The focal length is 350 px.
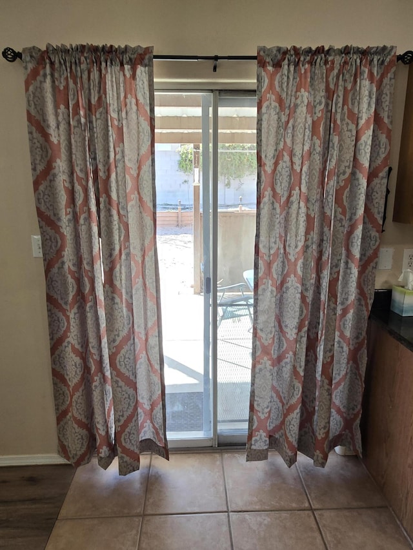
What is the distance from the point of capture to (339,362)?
186cm

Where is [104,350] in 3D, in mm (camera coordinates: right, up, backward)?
(-528, -389, -1831)

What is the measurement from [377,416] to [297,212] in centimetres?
117

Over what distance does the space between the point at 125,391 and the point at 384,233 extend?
159 cm

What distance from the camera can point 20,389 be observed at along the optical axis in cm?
198

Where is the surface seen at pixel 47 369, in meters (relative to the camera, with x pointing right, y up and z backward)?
(-0.88, -0.53, -1.97)

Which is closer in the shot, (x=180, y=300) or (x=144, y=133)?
(x=144, y=133)

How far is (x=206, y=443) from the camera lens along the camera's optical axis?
2156 millimetres

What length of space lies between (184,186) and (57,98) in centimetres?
70

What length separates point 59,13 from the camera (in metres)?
1.62

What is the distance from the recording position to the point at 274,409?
1.97 metres

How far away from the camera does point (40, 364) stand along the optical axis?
196cm

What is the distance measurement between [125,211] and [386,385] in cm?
156

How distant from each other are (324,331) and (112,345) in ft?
3.49

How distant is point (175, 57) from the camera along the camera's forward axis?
1624mm

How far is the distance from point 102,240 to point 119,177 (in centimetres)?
30

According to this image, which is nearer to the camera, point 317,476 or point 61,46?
point 61,46

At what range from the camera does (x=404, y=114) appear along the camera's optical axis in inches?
69.4

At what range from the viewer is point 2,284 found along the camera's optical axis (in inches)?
73.3

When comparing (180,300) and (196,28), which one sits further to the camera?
(180,300)

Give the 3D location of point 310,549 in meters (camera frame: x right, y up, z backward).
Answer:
(0.46, -1.22, -1.57)
